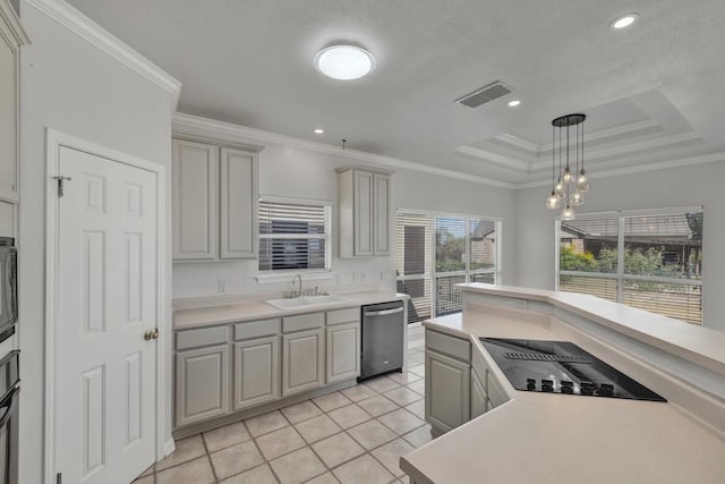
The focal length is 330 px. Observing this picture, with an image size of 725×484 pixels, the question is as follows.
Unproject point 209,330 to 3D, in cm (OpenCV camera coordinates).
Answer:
(-125, 72, 268)

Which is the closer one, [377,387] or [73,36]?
[73,36]

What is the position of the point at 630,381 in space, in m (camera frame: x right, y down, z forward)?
(1.24, 0.64, 1.52)

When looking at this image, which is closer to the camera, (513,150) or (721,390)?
(721,390)

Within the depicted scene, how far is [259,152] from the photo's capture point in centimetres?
341

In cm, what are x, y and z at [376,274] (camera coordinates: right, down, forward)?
(20, 45, 455)

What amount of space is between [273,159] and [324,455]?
2884 mm

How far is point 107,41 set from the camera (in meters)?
1.92

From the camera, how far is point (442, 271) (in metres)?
5.39

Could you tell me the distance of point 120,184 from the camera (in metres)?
2.05

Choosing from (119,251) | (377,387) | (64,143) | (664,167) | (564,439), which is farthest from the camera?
(664,167)

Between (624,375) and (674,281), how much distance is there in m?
4.23

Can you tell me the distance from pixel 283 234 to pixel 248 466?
2.24m

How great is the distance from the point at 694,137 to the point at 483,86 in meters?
3.22

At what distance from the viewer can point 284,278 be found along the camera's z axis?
3.75m

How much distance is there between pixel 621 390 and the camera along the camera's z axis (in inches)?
56.3

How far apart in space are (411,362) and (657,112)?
3787 millimetres

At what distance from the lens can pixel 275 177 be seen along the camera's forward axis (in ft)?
12.1

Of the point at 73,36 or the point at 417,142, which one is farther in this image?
the point at 417,142

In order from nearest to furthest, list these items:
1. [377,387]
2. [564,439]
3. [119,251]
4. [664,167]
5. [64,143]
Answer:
[564,439] → [64,143] → [119,251] → [377,387] → [664,167]

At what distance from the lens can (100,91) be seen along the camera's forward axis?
1.93 meters

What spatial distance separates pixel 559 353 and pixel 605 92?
6.76ft

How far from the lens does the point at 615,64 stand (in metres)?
2.17
